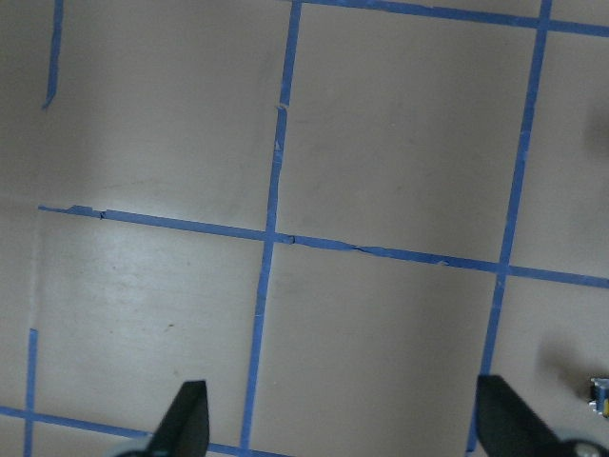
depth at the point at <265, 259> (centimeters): 46.1
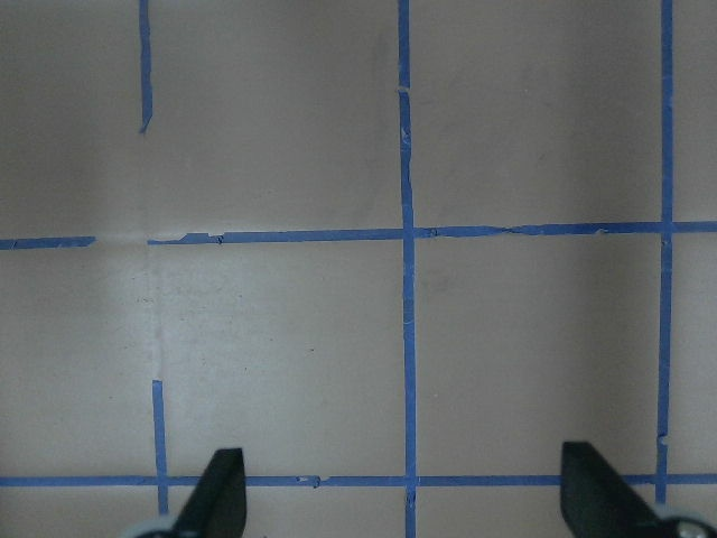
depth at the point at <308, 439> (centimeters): 51.0
